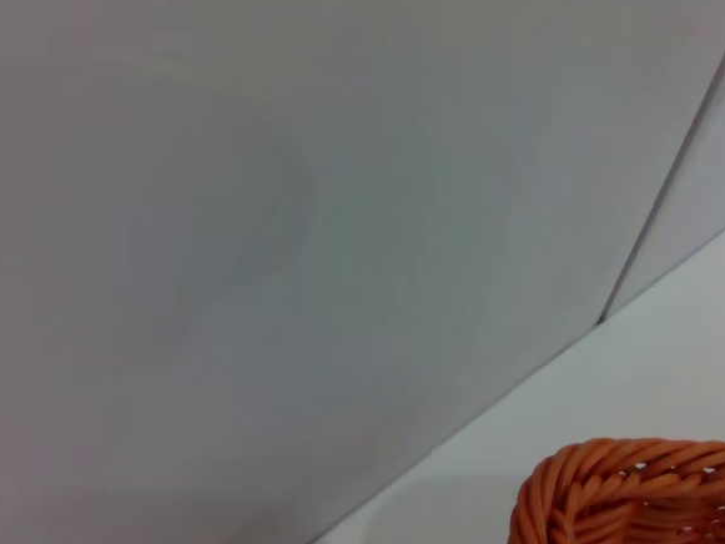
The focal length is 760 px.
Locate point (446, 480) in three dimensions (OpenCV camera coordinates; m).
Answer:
(0.047, 0.117, 0.429)

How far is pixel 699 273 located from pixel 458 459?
233 millimetres

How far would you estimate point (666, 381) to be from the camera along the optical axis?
483mm

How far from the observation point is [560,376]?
0.48 meters

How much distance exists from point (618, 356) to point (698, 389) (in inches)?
1.95

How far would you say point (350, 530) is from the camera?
41.3cm

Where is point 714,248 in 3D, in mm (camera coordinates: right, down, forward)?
(253, -17, 559)

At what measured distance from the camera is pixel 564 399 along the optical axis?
0.47m

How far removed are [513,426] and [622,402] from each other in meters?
0.07

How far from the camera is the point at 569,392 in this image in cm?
47.4

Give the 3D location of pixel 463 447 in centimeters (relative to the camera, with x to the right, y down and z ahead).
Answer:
(5.9, 10.2, 44.4)

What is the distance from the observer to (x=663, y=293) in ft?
1.74

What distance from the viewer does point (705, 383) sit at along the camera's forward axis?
482mm

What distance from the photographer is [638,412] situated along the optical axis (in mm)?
467

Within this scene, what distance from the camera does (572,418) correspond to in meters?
0.46
